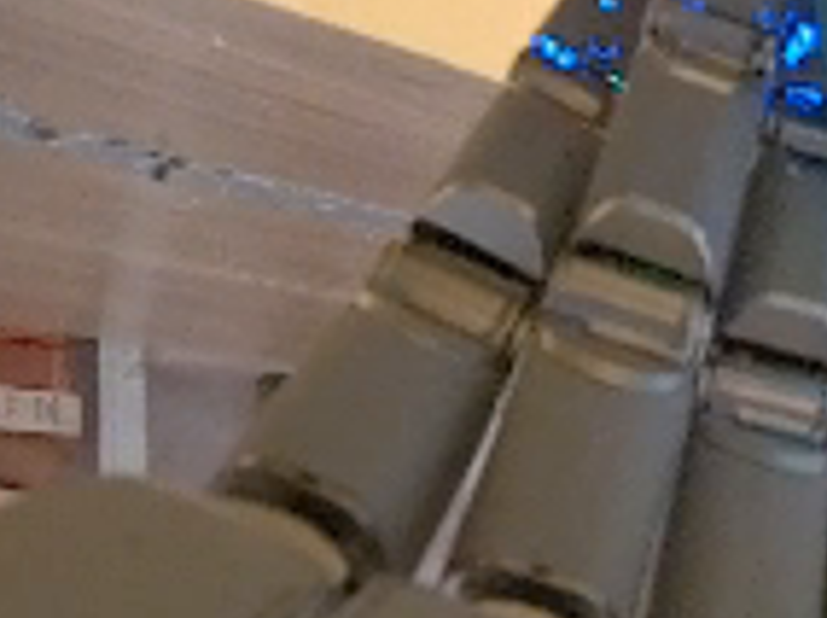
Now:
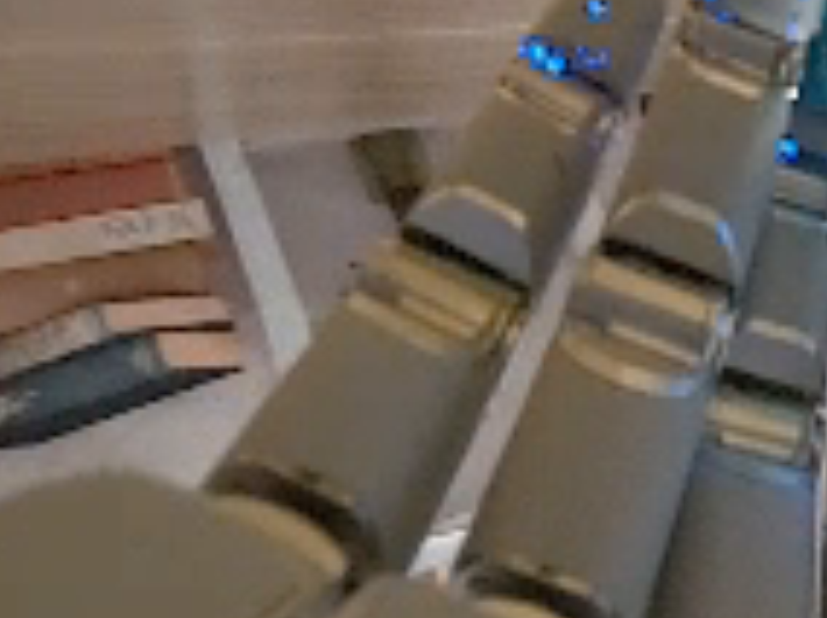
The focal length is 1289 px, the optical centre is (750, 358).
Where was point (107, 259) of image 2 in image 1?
out of view
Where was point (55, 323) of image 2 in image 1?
out of view
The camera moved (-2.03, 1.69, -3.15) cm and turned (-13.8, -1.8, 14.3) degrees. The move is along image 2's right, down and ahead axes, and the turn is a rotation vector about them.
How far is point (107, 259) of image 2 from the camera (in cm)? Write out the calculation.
Match in image 1: out of view, so can't triangulate
Depth by eye: about 50.2 cm
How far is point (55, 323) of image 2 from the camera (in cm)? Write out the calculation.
Match in image 1: out of view, so can't triangulate
Depth by eye: about 48.7 cm
